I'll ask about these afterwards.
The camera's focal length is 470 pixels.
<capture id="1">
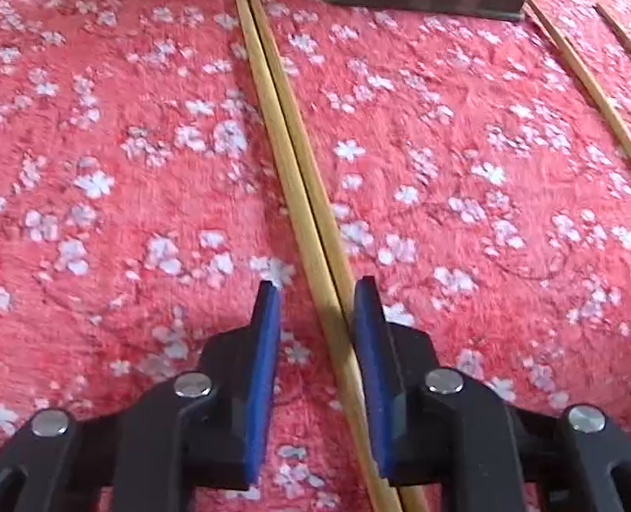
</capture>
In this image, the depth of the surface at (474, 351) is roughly 0.138 m.
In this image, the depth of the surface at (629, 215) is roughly 0.176 m.
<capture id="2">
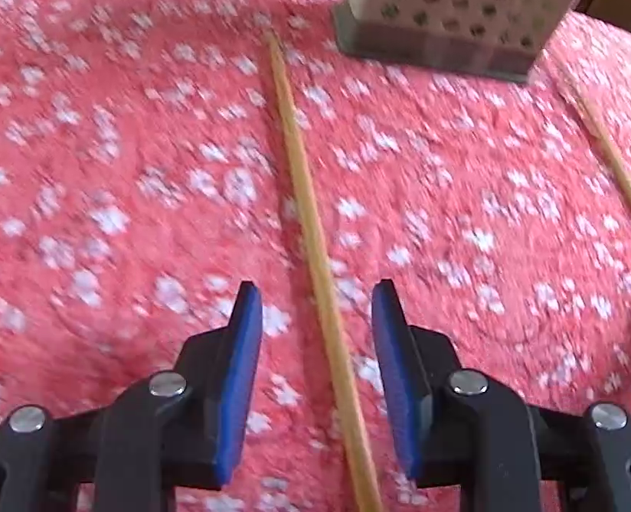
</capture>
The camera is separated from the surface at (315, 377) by 0.147 m.
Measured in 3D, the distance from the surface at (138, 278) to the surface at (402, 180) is 0.115 m.
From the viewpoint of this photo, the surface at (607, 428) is 0.067 m away.
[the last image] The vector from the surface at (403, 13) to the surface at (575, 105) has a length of 0.141 m.
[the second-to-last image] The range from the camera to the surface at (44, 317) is 0.122 m.
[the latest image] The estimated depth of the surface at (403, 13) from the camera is 0.218 m.
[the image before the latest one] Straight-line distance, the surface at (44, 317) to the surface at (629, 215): 0.228 m.
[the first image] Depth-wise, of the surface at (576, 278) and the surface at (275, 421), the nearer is the surface at (275, 421).
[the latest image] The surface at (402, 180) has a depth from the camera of 0.198 m.
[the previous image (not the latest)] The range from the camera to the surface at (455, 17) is 0.234 m.
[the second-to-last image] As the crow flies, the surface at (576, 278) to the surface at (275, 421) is 0.117 m.
